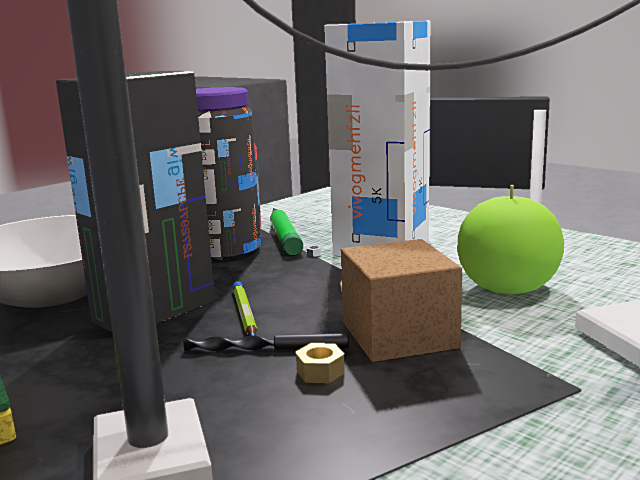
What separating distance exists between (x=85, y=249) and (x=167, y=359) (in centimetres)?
10.5

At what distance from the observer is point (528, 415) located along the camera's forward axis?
37.5 cm

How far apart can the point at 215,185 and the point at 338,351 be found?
0.245m

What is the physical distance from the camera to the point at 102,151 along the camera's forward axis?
0.289 metres

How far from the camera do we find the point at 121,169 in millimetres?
293

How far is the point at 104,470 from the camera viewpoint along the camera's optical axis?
31.5 cm

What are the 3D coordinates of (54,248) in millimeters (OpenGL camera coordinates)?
(-240, -8, -629)

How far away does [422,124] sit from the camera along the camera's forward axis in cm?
62.8

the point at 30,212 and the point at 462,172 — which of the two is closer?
the point at 462,172

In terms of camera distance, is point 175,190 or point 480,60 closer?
point 480,60

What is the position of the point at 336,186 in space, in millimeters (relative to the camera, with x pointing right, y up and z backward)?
(15, 48, -623)

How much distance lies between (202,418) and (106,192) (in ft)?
0.490

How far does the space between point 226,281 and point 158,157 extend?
14.3cm

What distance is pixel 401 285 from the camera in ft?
1.397

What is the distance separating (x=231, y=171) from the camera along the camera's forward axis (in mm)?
613

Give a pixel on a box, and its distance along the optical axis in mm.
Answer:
[401, 299], 429 mm

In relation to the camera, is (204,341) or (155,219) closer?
(204,341)

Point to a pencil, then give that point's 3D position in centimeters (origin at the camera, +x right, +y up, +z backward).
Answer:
[244,309], at (-5.5, -5.1, -50.6)

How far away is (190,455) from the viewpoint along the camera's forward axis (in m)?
0.323
